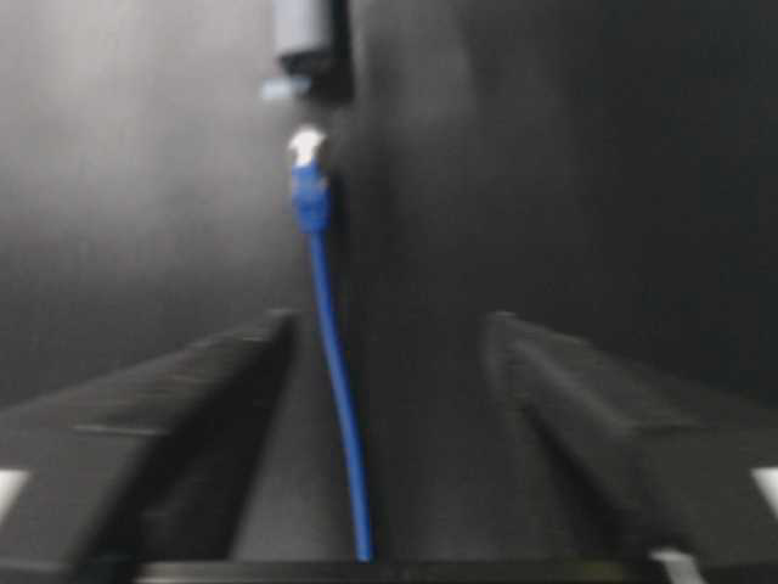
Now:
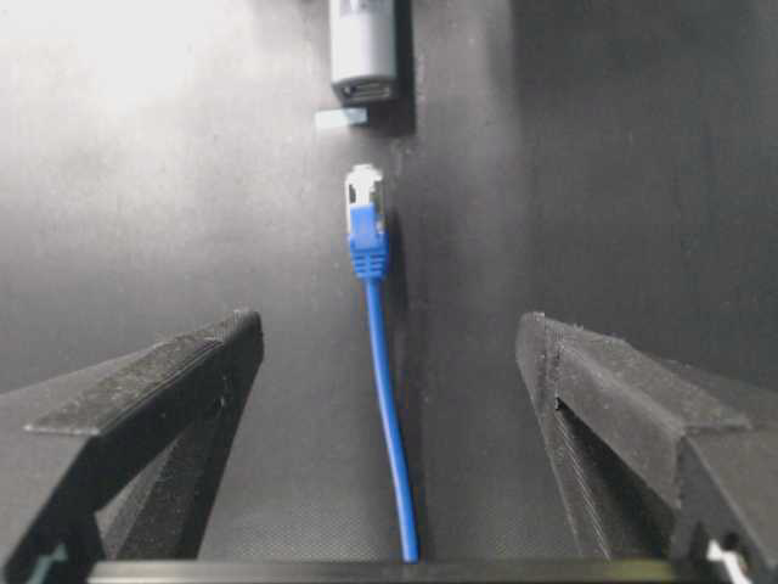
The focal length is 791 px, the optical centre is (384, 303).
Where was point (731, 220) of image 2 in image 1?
[637, 176]
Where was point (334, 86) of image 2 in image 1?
[278, 57]
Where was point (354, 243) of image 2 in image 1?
[299, 200]
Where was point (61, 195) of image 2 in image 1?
[24, 160]
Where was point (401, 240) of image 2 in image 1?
[342, 198]
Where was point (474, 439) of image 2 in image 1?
[409, 376]
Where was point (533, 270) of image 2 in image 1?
[461, 224]
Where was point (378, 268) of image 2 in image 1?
[322, 221]
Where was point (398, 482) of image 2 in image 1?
[341, 415]
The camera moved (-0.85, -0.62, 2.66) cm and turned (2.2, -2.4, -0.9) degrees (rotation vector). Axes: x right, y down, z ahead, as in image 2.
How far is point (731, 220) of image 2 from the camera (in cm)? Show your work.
Same point in image 1: (637, 176)
Lens distortion: small
Corrected for the turn = (637, 176) rotated by (-2.2, 2.4, 0.9) degrees = (674, 210)
Shift in x = 674 − 731 = -57 px
Pixels from centre = 674 − 384 = 290 px
Depth = (focal length × move right − pixels from centre × move ahead) / shift = (791 × (-0.85) − 290 × 2.66) / (-57) = (-672.35 − 771.4) / (-57) = -1443.75 / (-57) = 25.3 cm
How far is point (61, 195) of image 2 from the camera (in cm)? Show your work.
Same point in image 1: (24, 160)
Lens distortion: small
Corrected for the turn = (24, 160) rotated by (-2.2, 2.4, 0.9) degrees = (67, 188)
Shift in y = 188 − 195 = -7 px, too small to triangulate
Depth by eye ≈ 27.6 cm
